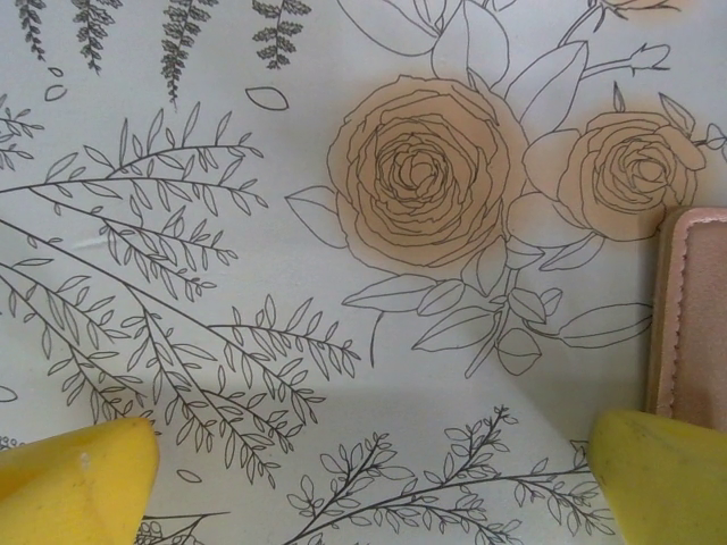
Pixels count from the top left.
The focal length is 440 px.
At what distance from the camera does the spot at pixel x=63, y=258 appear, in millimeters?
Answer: It's roughly 97 millimeters from the lens.
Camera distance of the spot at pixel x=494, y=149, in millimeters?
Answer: 89 millimeters, roughly.
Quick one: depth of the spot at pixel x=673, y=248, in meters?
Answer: The spot at pixel x=673, y=248 sits about 0.088 meters away.
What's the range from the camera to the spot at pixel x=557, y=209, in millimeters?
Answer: That's 90 millimeters.
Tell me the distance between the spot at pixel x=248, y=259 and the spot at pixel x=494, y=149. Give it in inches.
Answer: I'd say 2.2 inches.
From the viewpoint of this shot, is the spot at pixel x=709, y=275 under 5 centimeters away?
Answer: No
